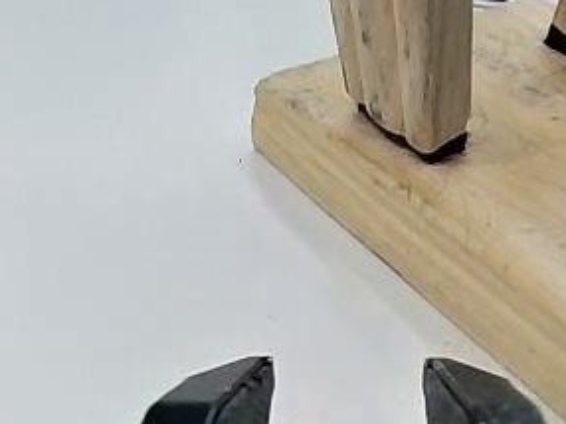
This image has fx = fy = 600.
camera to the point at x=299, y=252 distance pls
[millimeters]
196 millimeters
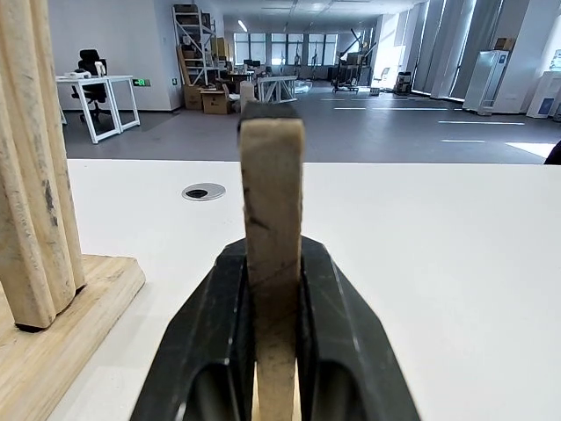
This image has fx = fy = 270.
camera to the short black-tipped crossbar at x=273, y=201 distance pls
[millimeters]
59 millimeters
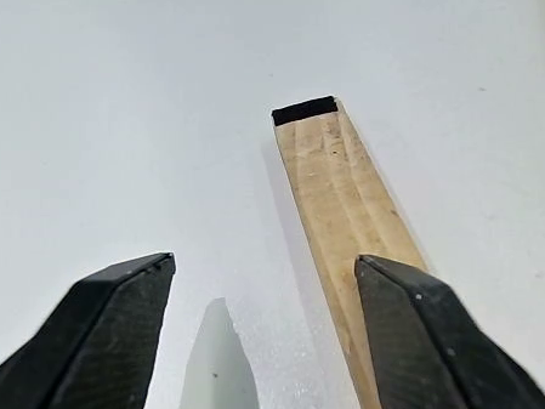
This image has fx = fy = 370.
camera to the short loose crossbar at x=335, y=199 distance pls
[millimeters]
119 millimeters
